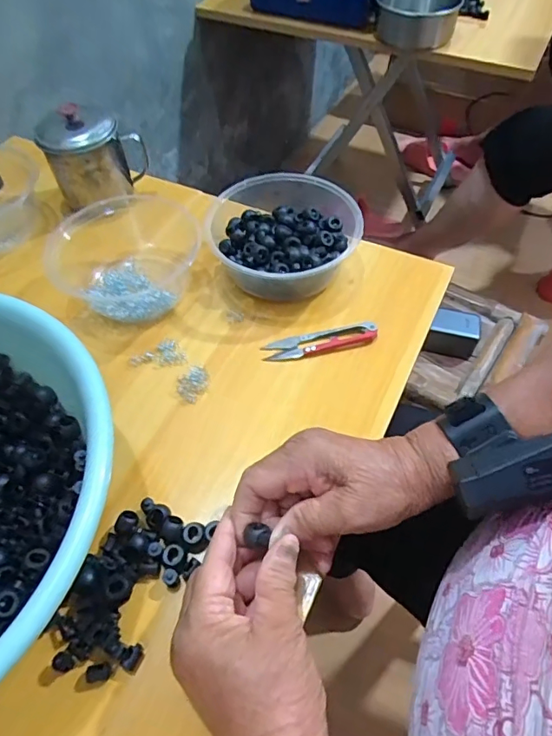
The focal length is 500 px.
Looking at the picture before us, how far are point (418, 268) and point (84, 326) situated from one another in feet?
1.085

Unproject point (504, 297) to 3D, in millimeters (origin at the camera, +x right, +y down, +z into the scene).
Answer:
(524, -162, 1146)

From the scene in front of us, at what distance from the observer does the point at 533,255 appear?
1248 mm

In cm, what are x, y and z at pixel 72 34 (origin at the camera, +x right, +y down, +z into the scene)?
(-28.0, -45.9, 68.7)

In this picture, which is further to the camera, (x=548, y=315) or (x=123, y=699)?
(x=548, y=315)

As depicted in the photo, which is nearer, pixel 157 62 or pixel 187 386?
pixel 187 386

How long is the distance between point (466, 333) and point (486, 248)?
57.1 centimetres

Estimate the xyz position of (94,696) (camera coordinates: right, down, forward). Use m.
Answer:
(-0.110, 0.199, 0.303)

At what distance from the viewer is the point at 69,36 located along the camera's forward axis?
68.7 centimetres

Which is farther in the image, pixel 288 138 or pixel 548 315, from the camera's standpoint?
pixel 288 138

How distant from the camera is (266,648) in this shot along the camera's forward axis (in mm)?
256

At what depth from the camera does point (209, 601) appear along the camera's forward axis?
0.275m

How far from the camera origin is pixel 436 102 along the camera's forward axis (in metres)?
1.381

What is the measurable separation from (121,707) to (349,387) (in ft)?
0.906

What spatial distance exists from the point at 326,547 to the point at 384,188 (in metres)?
1.231

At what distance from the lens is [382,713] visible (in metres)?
0.697

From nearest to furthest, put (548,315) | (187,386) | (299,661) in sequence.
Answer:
(299,661), (187,386), (548,315)

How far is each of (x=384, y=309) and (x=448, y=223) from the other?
628 mm

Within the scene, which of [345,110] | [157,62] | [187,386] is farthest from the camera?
[345,110]

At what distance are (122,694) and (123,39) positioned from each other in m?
0.848

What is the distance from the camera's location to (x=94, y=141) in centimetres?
50.7

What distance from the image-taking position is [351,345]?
44.2 cm

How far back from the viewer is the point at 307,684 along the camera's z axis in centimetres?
25.1
